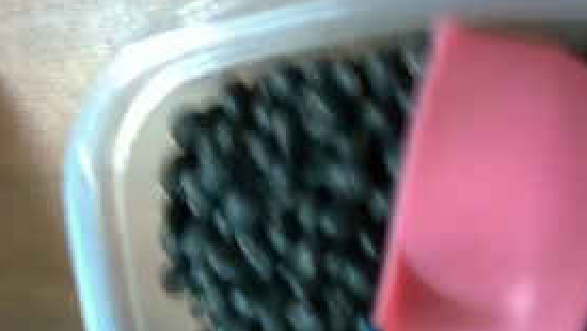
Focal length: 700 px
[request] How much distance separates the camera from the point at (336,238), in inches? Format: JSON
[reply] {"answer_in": 5.8}
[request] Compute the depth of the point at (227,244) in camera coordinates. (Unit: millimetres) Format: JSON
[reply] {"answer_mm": 160}
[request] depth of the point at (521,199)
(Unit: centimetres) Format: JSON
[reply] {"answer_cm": 11.4}
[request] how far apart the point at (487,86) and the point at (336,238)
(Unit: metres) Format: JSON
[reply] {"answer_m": 0.048}
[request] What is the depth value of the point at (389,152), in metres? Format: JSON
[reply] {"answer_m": 0.144}
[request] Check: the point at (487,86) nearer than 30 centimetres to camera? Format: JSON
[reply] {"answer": true}
